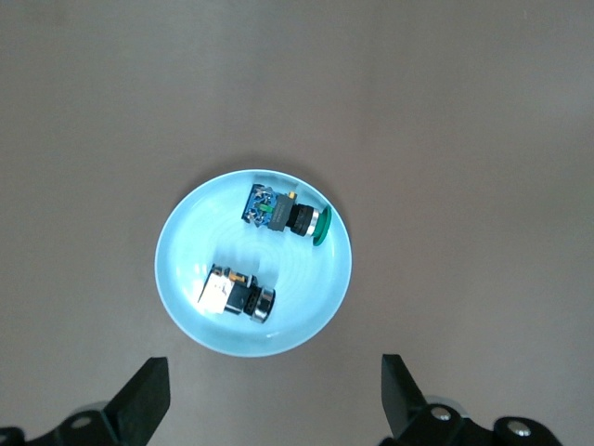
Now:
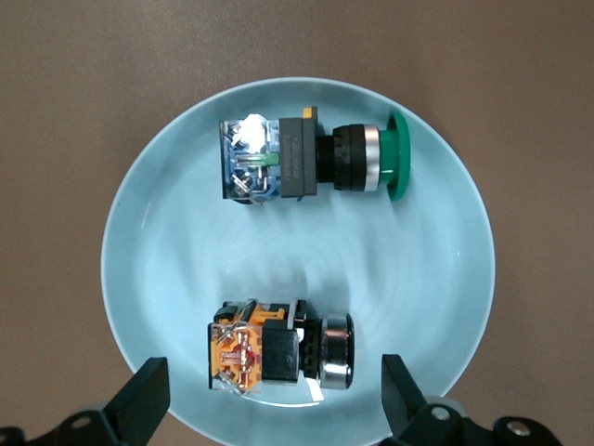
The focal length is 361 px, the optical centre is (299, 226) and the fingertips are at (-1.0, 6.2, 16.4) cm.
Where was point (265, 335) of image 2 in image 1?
[234, 287]
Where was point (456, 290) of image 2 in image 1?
[326, 296]
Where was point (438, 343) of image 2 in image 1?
[308, 319]
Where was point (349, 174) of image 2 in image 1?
[300, 228]
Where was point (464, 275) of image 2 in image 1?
[332, 290]
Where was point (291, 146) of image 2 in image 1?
[280, 208]
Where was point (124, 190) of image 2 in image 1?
[193, 193]
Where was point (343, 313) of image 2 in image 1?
[272, 288]
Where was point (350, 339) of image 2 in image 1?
[272, 302]
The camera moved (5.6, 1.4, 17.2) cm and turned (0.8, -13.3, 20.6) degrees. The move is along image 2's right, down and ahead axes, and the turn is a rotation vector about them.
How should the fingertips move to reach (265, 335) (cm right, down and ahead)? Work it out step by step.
Match in image 1: (234, 287)
Lens distortion: small
With the camera's turn undone = (234, 287) rotated by (-0.8, 13.3, -20.6) degrees = (343, 296)
Parallax in x = 343 − 265 = 78 px
Pixels from centre = 343 − 299 = 44 px
Depth = (focal length × move right − pixels from centre × move ahead) ÷ parallax = (361 × 5.6 − 44 × 17.2) ÷ 78 = (2021.6 − 756.8) ÷ 78 = 1264.8 ÷ 78 = 16.2 cm
Right of the camera = (x − centre x) × depth ÷ focal length = (265 − 299) × 16.2 ÷ 361 = -1.5 cm
Down from the camera = (y − centre y) × depth ÷ focal length = (335 − 226) × 16.2 ÷ 361 = 4.9 cm
Offset = (right, down, depth) − fingertips = (-1.5, 4.9, 16.2) − (-1.0, 6.2, 16.4) = (-0.5, -1.3, -0.2) cm
Between the fingers? maybe
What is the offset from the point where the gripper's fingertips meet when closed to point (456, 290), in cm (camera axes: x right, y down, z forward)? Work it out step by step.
Match in image 1: (326, 296)
Lens distortion: small
With the camera's turn undone = (326, 296) rotated by (-0.8, 13.3, -20.6) degrees = (437, 275)
Parallax in x = 437 − 456 = -19 px
Pixels from centre = 437 − 299 = 138 px
Depth = (focal length × move right − pixels from centre × move ahead) ÷ parallax = (361 × 5.6 − 138 × 17.2) ÷ (-19) = (2021.6 − 2373.6) ÷ (-19) = -352 ÷ (-19) = 18.5 cm
Right of the camera = (x − centre x) × depth ÷ focal length = (456 − 299) × 18.5 ÷ 361 = 8.0 cm
Down from the camera = (y − centre y) × depth ÷ focal length = (290 − 226) × 18.5 ÷ 361 = 3.3 cm
Offset = (right, down, depth) − fingertips = (8.0, 3.3, 18.5) − (-1.0, 6.2, 16.4) = (9.0, -2.9, 2.1) cm
Between the fingers? no
